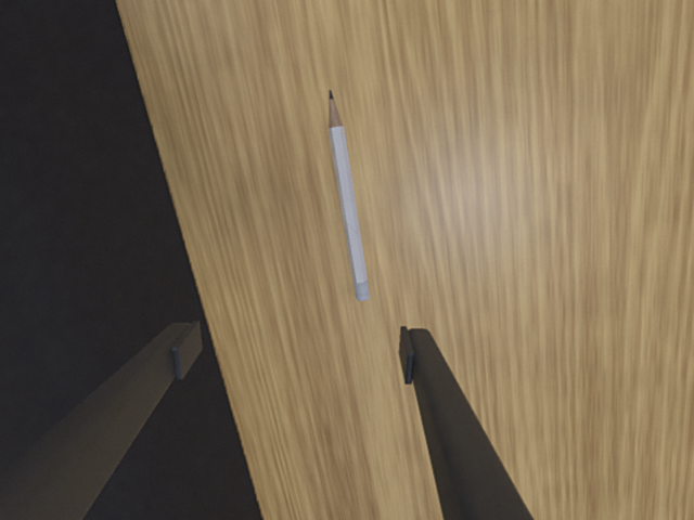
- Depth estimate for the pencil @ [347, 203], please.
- approximately 9.6 inches
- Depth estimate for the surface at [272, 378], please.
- approximately 11.4 inches
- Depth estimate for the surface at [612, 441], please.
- approximately 11.6 inches
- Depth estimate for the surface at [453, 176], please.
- approximately 9.7 inches
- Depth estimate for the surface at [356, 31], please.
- approximately 8.9 inches
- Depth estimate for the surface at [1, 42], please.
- approximately 12.1 inches
